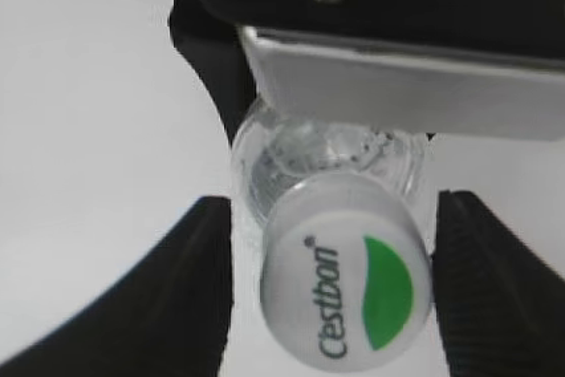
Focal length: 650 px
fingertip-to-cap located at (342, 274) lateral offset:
1 millimeter to the right
